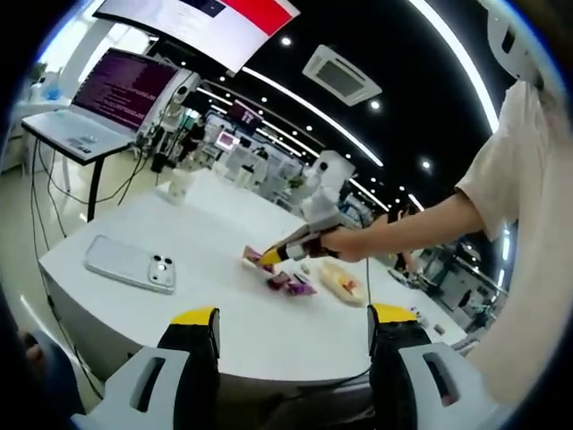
line length the surface at column 250, row 102 to the surface at column 285, row 240: 6.122 metres
the surface at column 250, row 102 vs the surface at column 432, row 218 nearer: the surface at column 432, row 218
the surface at column 362, row 277 depth (from camera): 0.869 metres
viewer distance to the surface at column 312, row 272: 0.593 metres
viewer distance to the surface at column 372, row 184: 4.933 metres
the surface at column 285, row 240 distance from viewpoint: 0.401 metres
Distance (the surface at column 432, row 218, the surface at column 312, row 272): 0.409 metres
